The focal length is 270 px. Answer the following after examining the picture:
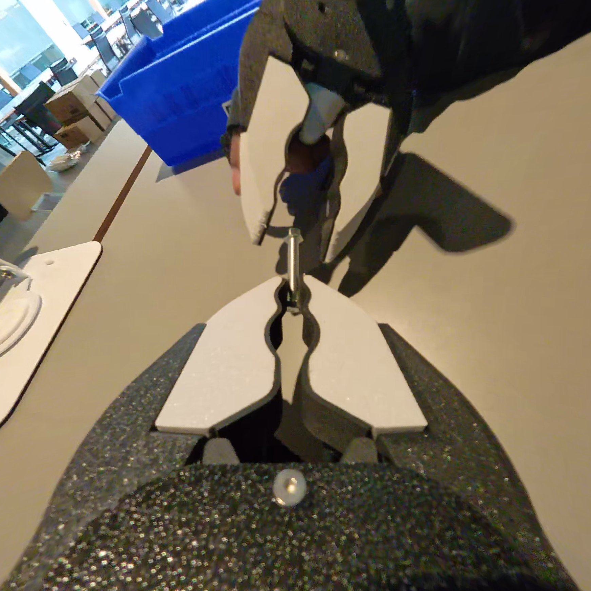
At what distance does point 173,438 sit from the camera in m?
0.061

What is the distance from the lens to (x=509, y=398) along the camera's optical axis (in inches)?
5.11

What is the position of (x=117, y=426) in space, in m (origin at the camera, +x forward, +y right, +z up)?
(0.062, -0.041, -0.031)

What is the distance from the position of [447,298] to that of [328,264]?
83mm

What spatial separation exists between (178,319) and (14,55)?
8041 millimetres

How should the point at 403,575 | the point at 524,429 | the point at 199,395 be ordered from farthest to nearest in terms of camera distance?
the point at 524,429 > the point at 199,395 > the point at 403,575

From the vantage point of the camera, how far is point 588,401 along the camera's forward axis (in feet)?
0.396

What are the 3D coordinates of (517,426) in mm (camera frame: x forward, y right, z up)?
(124, 101, -60)

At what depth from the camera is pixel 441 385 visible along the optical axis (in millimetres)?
75

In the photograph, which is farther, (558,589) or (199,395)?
(199,395)

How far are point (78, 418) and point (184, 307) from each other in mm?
115

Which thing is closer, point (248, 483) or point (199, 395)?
point (248, 483)

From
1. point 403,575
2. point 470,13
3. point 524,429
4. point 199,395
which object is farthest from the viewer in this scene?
point 470,13

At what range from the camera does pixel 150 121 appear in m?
0.336

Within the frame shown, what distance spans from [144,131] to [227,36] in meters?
0.152

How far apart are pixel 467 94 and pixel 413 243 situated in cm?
18.4

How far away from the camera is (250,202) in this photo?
5.81 inches

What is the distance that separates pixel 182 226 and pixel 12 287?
0.801ft

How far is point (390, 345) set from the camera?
88 millimetres

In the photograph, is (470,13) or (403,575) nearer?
(403,575)

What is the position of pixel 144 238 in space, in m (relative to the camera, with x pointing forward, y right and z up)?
(0.315, -0.174, 0.065)

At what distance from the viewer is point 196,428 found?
62 mm

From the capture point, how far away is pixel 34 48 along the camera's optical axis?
502.7cm
